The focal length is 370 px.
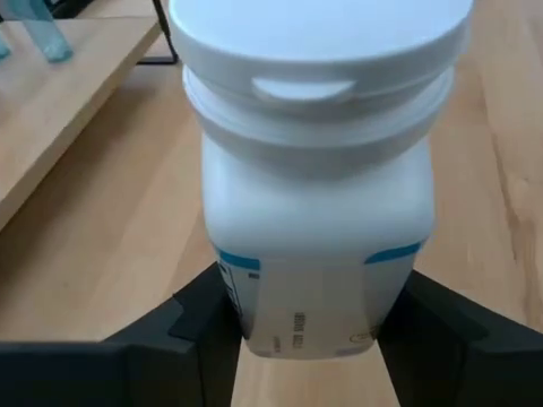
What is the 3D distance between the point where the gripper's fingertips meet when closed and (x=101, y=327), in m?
0.147

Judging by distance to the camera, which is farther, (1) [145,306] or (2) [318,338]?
(1) [145,306]

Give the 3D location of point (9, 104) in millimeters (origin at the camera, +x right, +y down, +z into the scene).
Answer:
(-203, -77, 281)

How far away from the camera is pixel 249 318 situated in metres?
0.075

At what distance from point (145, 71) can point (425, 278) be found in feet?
1.195

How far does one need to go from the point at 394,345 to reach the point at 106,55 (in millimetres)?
321

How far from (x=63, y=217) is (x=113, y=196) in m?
0.037

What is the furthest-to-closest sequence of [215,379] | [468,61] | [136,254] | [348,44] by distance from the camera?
[468,61] > [136,254] > [215,379] > [348,44]

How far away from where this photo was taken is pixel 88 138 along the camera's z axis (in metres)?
0.315

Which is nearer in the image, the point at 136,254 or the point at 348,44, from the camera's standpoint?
the point at 348,44

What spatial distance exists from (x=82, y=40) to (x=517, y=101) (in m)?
0.371

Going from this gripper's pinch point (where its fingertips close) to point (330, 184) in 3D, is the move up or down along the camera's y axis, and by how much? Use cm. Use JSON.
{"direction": "up", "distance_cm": 2.3}

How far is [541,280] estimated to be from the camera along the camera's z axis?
0.183 meters

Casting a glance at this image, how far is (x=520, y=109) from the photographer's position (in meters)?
0.263

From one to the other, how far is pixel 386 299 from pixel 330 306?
0.040 ft

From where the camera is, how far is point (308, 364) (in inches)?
6.82

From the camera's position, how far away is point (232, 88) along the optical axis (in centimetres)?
3.8

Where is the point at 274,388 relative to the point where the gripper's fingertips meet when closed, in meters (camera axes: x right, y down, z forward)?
(-0.009, 0.066, 0.060)

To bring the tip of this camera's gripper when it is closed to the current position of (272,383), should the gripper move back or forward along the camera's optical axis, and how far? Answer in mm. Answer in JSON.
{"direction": "forward", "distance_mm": 61}

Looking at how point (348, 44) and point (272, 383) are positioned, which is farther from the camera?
point (272, 383)

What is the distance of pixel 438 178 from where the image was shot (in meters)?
0.235

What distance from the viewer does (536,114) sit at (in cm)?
25.8

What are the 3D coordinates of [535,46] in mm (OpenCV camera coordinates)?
(223, -132, 307)

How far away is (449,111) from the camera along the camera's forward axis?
0.894 feet

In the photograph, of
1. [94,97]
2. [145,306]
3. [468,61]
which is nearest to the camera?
[145,306]

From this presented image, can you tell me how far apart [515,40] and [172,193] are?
0.319 m

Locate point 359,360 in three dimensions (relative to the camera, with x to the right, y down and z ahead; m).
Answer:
(0.041, 0.074, 0.172)
